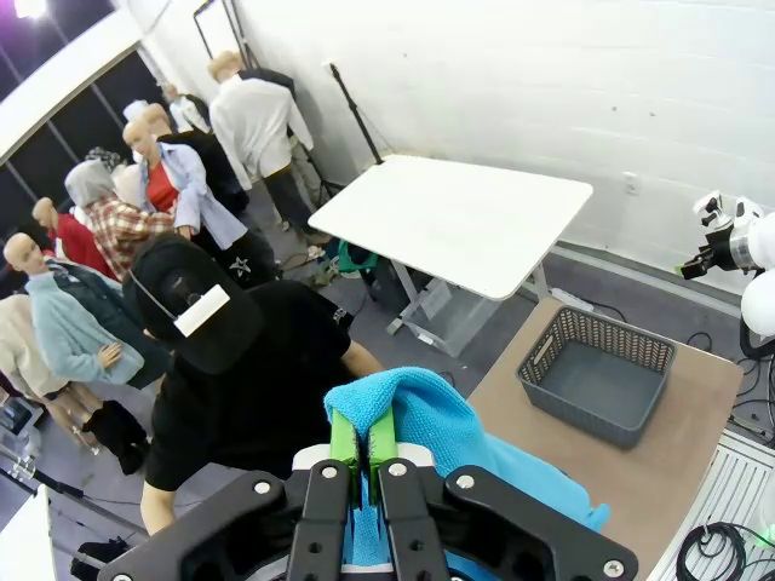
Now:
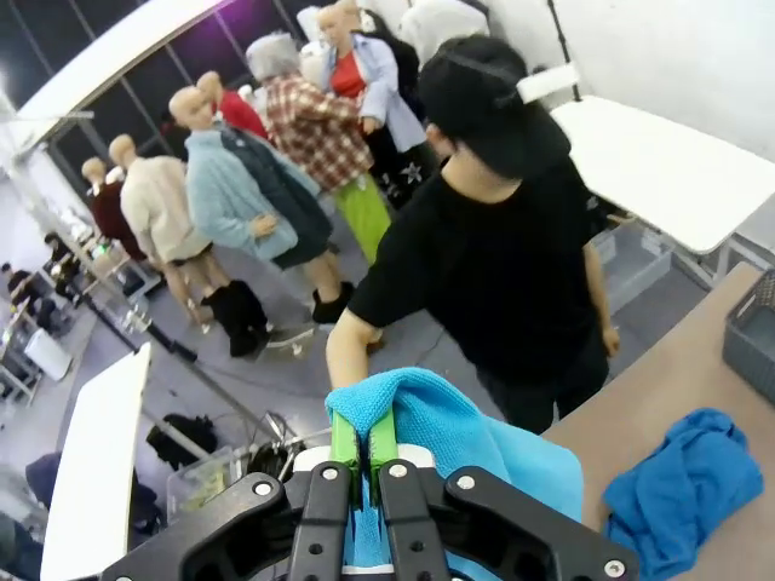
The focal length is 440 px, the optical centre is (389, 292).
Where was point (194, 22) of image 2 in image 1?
[26, 137]
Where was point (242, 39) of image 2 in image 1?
[77, 147]
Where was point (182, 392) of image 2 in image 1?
[87, 522]
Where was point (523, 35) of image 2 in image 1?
[330, 99]
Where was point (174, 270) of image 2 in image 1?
[51, 403]
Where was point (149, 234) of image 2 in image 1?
[18, 373]
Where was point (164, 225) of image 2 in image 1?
[29, 363]
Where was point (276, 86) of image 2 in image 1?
[96, 212]
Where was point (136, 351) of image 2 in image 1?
[35, 493]
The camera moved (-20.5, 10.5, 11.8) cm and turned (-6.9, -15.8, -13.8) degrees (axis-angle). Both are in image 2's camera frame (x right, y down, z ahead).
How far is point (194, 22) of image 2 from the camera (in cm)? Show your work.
Match in image 1: (26, 137)
Lens distortion: too large to triangulate
Estimated depth ≈ 503.6 cm
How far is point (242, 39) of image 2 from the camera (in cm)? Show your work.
Match in image 1: (77, 147)
Lens distortion: too large to triangulate
Estimated depth ≈ 554.2 cm
